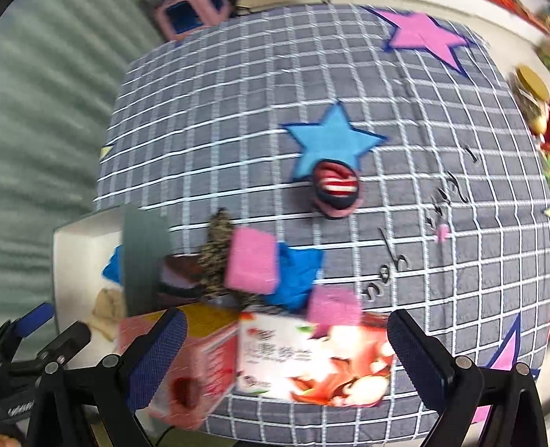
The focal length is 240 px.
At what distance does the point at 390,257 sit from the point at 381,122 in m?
0.17

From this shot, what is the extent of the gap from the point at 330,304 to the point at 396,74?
0.34 meters

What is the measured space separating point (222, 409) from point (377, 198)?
331 millimetres

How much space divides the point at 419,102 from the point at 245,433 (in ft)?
1.68

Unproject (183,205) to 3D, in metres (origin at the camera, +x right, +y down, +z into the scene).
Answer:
(-0.124, -0.026, 0.313)

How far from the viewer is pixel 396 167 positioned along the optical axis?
26.1 cm

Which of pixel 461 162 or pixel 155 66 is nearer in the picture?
pixel 461 162

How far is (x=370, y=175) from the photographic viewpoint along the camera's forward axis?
267mm

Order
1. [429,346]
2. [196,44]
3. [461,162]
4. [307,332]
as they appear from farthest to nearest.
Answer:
1. [196,44]
2. [461,162]
3. [307,332]
4. [429,346]

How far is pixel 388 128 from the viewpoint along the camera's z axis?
271mm

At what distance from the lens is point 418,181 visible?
9.90 inches

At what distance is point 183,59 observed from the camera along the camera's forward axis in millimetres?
376

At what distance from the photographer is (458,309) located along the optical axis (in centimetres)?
21.4

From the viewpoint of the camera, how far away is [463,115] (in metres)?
0.25

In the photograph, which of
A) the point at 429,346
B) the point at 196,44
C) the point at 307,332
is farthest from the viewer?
the point at 196,44

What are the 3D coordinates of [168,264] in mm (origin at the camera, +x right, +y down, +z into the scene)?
(-119, 44, 249)

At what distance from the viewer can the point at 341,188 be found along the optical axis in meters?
0.21

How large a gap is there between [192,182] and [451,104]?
0.39 m

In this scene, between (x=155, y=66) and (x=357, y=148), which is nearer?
(x=357, y=148)

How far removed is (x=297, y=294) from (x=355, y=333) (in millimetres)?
64

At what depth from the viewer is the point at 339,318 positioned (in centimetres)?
18.8

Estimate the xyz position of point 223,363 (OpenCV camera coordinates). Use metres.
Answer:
(-0.045, 0.117, 0.177)
